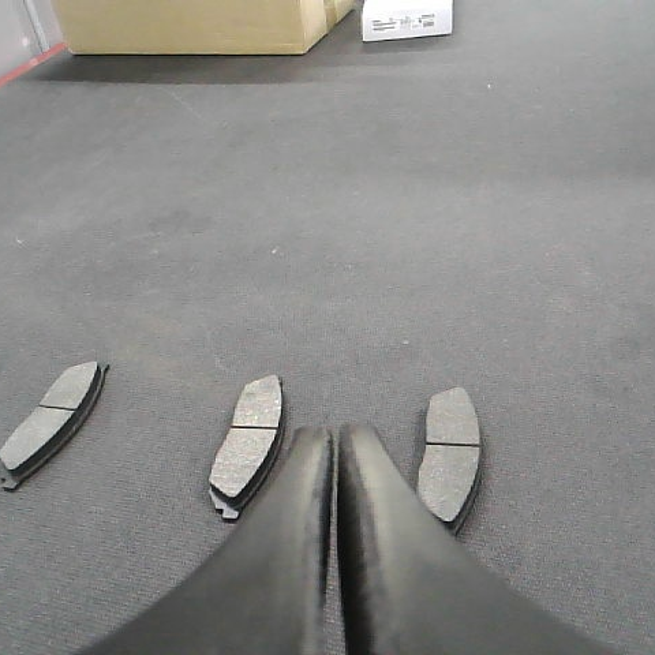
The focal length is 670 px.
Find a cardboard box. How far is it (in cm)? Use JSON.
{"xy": [96, 26], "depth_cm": 114.1}
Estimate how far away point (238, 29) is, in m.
1.061
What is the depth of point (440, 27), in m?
1.039
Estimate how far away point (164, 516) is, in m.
0.411
